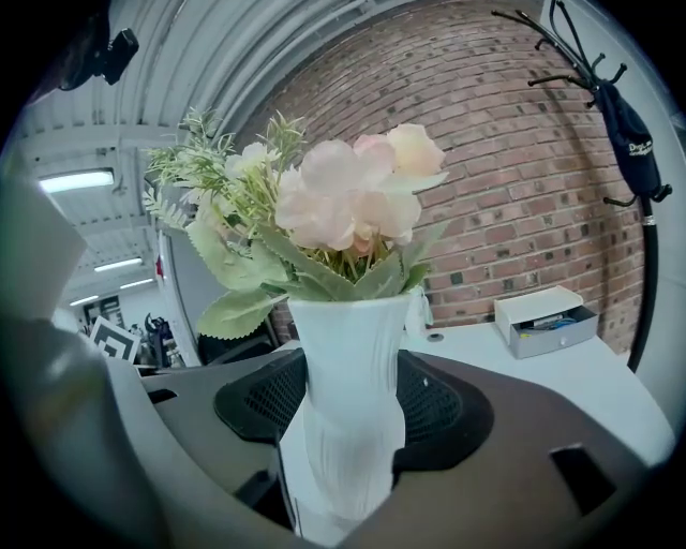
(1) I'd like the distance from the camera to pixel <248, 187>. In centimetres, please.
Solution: Estimated at 7.8 centimetres.
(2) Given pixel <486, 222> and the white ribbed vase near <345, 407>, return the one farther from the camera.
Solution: That would be pixel <486, 222>.
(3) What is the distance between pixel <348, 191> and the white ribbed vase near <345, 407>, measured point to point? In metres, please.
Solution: Roughly 0.117 metres.
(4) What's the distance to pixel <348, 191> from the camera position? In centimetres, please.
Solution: It's 7.0 centimetres away.
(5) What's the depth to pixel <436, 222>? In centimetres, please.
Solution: Roughly 50.3 centimetres.
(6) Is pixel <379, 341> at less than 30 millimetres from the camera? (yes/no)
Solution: no
